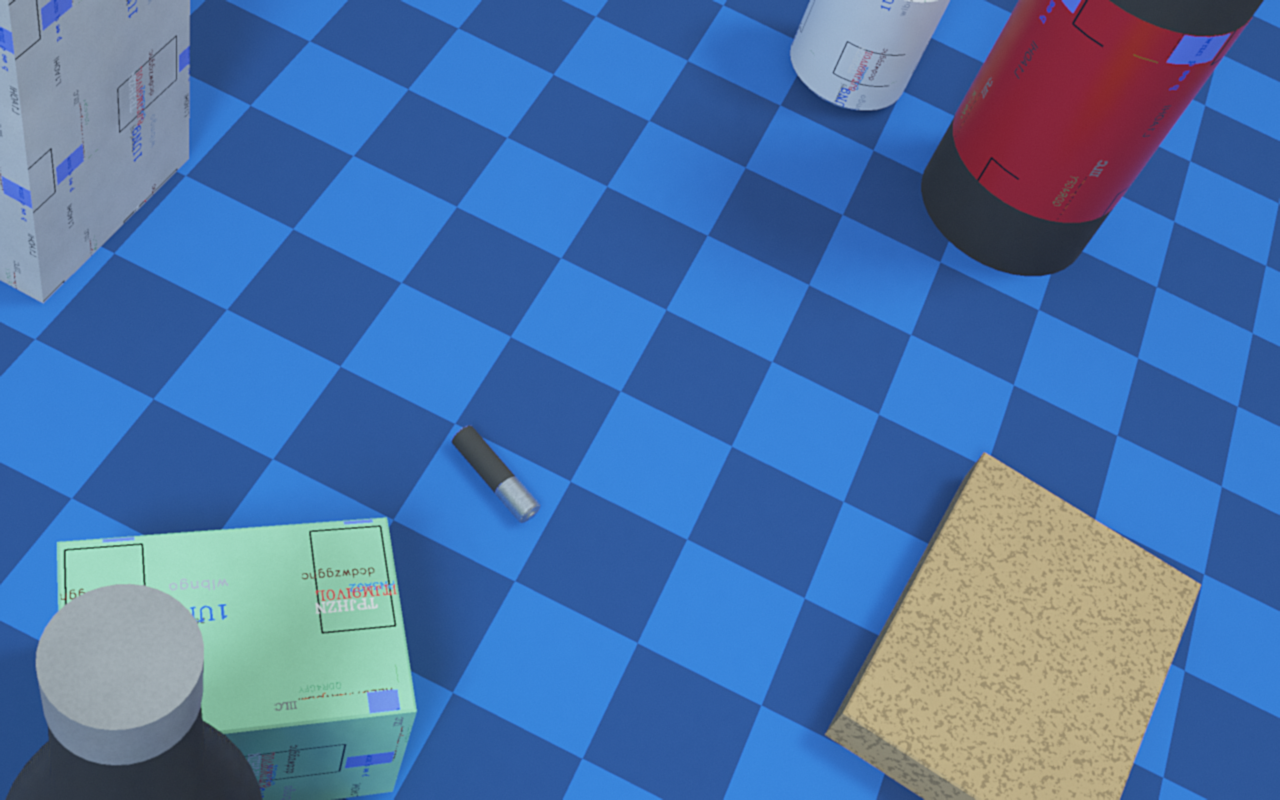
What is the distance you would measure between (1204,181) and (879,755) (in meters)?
0.412

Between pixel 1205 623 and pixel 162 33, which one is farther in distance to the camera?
pixel 1205 623

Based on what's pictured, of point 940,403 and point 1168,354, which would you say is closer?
point 940,403

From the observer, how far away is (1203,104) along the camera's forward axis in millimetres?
855

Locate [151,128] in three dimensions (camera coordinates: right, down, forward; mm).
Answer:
(-195, -108, 612)

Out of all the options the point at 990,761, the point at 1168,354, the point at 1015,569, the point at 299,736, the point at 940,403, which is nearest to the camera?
the point at 299,736

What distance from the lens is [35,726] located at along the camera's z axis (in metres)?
0.507

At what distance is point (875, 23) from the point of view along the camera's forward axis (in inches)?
28.71

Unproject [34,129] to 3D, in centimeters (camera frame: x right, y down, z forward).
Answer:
(-20.9, -9.4, 53.0)

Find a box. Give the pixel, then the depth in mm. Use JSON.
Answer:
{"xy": [1017, 652], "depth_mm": 590}

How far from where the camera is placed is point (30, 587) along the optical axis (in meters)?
0.533

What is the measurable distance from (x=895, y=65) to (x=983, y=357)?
0.511ft

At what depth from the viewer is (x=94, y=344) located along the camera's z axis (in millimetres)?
596

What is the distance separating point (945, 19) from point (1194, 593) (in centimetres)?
36.5

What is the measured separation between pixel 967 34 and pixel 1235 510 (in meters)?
0.306

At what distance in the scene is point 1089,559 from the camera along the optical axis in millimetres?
625

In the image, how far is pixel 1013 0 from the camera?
0.868 m

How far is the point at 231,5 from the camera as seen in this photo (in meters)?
0.718
